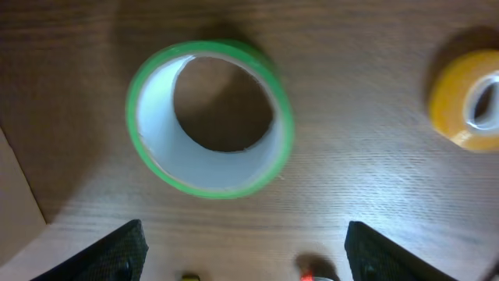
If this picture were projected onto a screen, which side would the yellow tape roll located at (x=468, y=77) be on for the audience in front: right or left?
right
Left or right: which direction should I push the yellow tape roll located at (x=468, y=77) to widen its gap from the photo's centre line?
right
